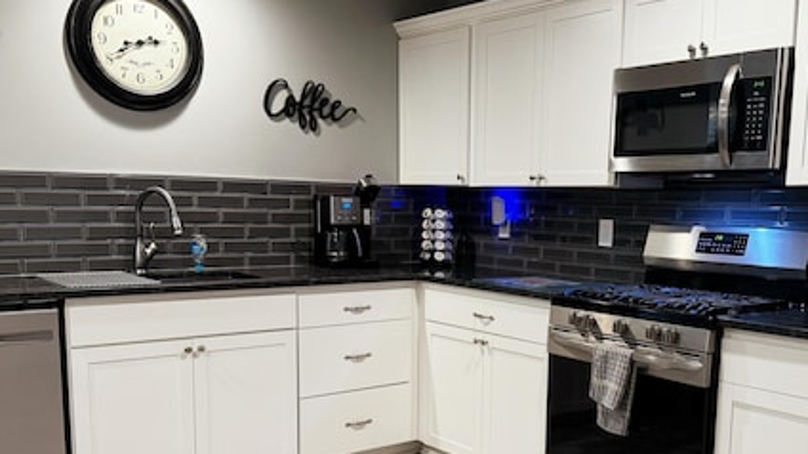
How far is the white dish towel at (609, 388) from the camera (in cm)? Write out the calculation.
Edge pixels: (615, 341), (607, 433)
Real span ≈ 32.7 cm
Span in the image = √((615 - 607)² + (433 - 341)²) = 92 px
Focal length ≈ 860 px
Distance from the camera = focal length · real span / span in the image = 860 · 32.7 / 92 = 305.7 cm
